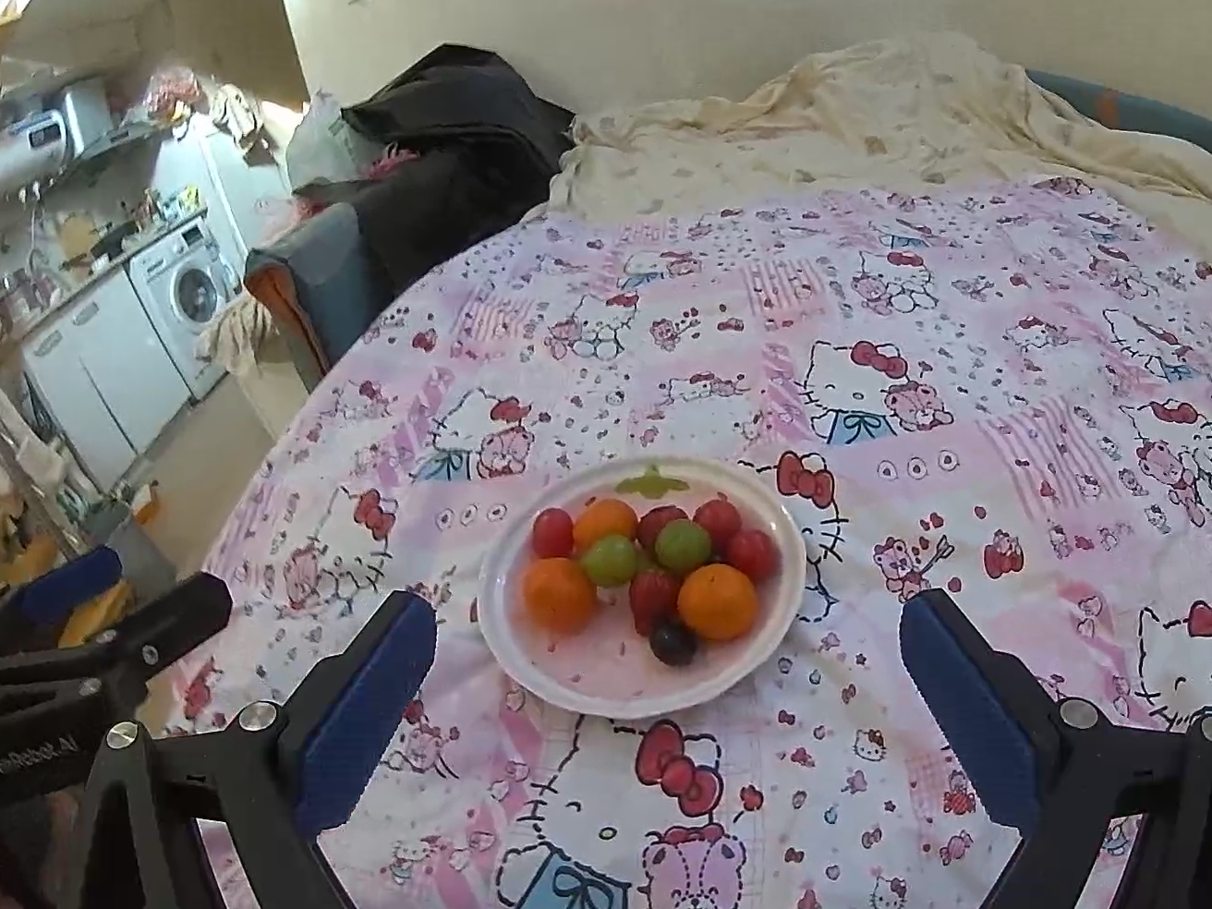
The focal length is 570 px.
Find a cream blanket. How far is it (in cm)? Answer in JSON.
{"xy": [918, 113], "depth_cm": 112.2}
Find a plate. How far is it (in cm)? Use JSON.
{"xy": [595, 672], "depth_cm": 30.3}
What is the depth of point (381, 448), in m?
0.449
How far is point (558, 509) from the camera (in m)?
0.372
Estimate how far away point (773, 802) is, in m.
0.219
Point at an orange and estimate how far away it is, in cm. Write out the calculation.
Location: (718, 596)
Edges: (677, 601), (757, 601)
Size in pixels = 757 - 677 = 80 px
Real size ≈ 4.4 cm
Depth = focal length × real size / size in pixels = 570 × 4.4 / 80 = 31.4 cm
